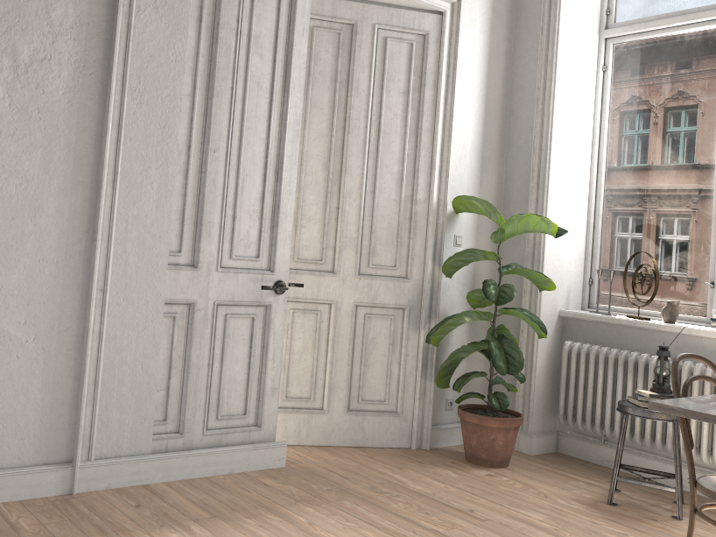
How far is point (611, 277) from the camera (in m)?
4.981
